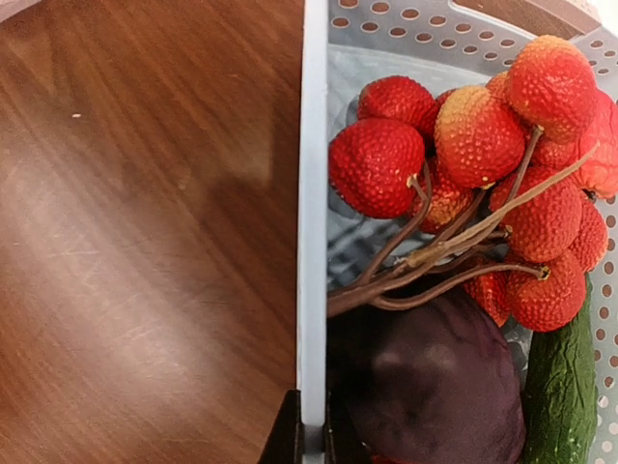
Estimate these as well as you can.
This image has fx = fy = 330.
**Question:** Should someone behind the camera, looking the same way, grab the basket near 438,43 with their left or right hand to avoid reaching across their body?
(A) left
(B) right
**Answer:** B

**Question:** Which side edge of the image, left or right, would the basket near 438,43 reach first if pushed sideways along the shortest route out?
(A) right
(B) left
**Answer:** A

